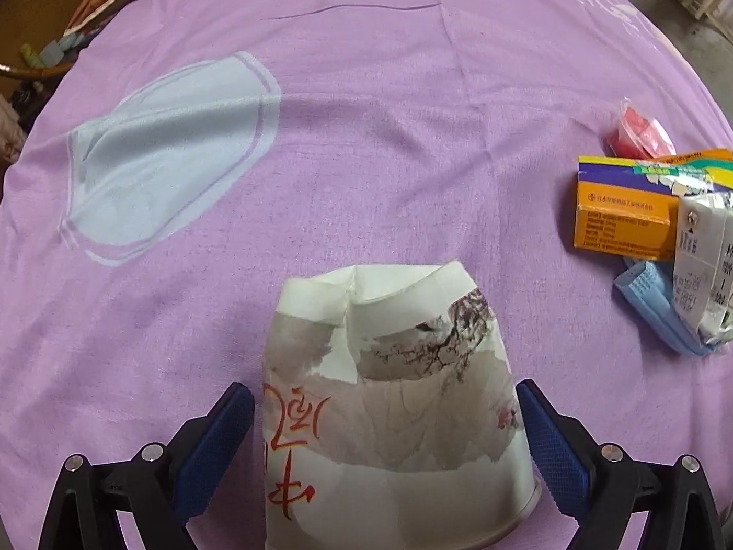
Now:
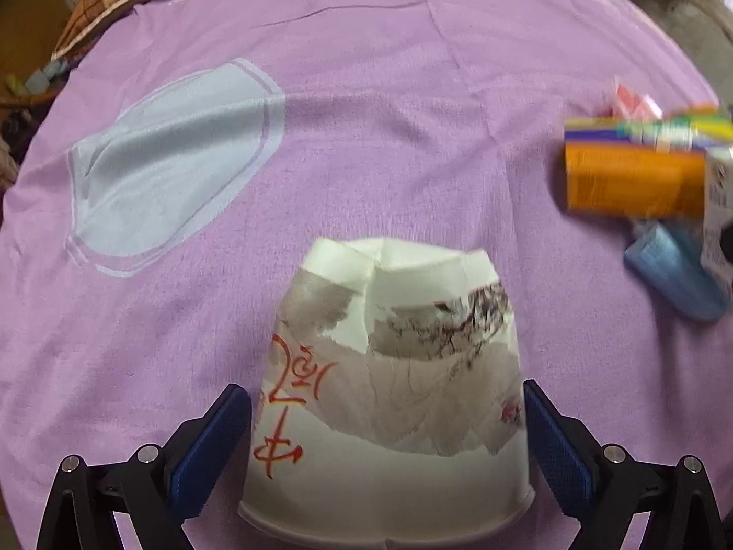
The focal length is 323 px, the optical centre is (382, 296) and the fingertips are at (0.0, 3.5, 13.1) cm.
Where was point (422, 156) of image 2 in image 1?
[413, 167]
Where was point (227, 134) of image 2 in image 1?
[221, 130]
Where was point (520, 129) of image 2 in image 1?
[518, 146]
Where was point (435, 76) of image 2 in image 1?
[437, 84]
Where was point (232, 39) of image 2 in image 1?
[241, 30]
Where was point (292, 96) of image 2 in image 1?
[289, 96]
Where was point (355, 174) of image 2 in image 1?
[343, 182]
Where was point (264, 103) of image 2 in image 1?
[260, 102]
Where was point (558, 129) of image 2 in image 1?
[560, 149]
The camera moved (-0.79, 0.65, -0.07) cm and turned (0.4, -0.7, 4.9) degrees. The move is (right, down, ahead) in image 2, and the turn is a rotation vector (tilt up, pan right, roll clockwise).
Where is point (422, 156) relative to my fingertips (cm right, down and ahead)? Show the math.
Same point in image 1: (413, 167)
Lens distortion: too large to triangulate
Depth by eye: about 14.0 cm
Right of the camera: about 1.9 cm
Down from the camera: about -6.5 cm
From the fingertips = (right, down, depth) - fingertips = (1.9, -6.5, 14.0) - (0.0, 3.5, 13.1) = (1.9, -10.0, 0.9) cm
Between the fingers? no
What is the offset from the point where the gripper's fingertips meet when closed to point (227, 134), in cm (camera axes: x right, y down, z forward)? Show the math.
Same point in image 1: (221, 130)
Lens distortion: too large to triangulate
Depth by eye: about 13.7 cm
Right of the camera: about -8.0 cm
Down from the camera: about -8.3 cm
From the fingertips = (right, down, depth) - fingertips = (-8.0, -8.3, 13.7) - (0.0, 3.5, 13.1) = (-8.0, -11.8, 0.6) cm
Between the fingers? no
